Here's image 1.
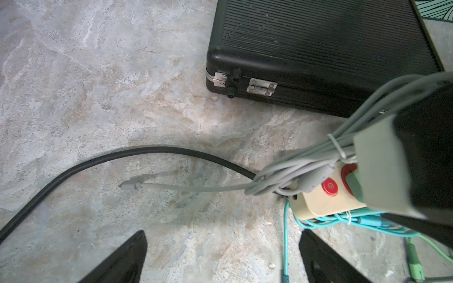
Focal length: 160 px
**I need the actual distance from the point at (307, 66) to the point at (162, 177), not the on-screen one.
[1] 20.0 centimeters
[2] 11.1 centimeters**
[1]

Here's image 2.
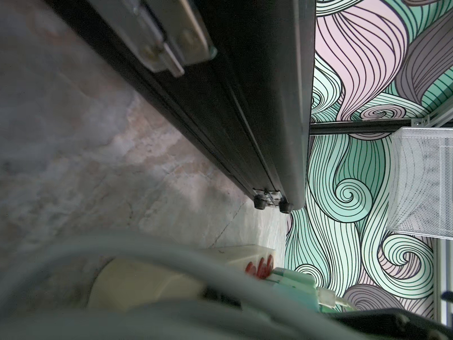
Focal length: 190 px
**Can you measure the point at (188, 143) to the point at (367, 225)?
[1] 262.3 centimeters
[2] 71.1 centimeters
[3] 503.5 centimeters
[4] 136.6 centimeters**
[2]

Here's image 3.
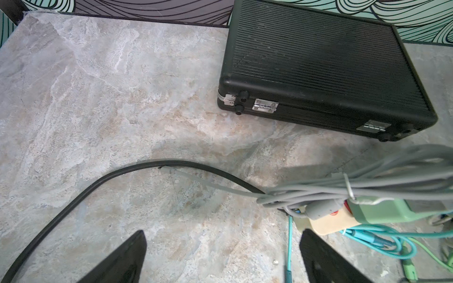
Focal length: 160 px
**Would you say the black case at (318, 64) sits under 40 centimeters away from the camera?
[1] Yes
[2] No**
[1]

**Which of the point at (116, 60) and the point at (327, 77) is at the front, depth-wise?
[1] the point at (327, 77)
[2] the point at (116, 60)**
[1]

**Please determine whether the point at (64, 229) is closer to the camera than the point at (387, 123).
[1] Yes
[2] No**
[1]

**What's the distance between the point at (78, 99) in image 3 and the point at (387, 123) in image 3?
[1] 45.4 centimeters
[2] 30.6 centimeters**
[1]

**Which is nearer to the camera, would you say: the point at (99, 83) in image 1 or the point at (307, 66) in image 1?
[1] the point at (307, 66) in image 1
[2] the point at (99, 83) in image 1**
[1]

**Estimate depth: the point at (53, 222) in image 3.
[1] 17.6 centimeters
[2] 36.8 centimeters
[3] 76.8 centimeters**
[1]

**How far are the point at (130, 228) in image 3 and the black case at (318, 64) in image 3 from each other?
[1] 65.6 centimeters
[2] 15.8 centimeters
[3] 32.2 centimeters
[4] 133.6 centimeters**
[3]

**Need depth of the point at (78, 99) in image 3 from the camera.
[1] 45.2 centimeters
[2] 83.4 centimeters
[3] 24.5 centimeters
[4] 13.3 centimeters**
[3]

